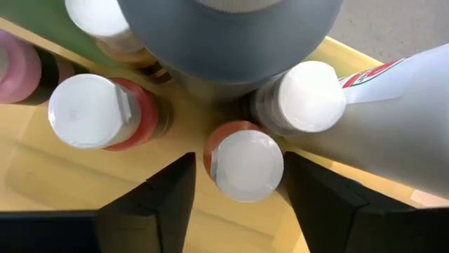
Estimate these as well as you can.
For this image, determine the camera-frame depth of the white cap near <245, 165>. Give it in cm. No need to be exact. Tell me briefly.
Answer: That's 8 cm.
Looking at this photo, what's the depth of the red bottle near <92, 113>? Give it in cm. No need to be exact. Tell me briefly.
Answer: The camera is 8 cm from the red bottle near <92, 113>.
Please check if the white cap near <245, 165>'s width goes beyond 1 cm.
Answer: Yes
